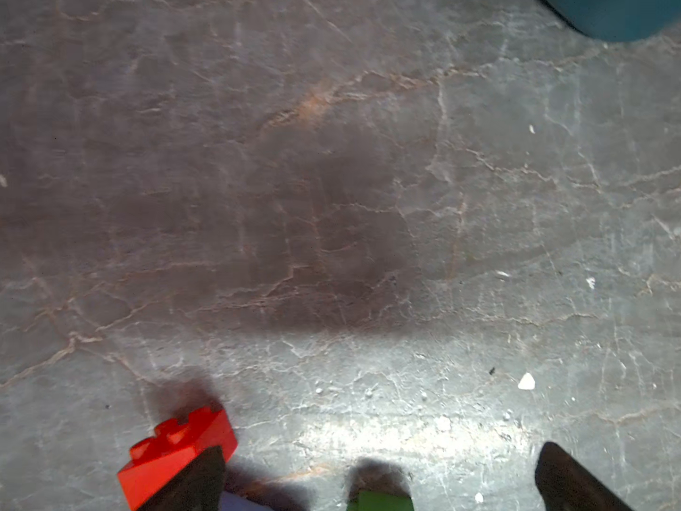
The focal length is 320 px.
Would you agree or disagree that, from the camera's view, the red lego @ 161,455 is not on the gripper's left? Disagree.
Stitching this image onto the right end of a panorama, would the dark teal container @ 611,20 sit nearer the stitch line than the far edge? No.
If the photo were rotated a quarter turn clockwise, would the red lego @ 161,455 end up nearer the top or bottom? Top.
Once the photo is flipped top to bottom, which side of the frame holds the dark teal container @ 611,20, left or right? Right.
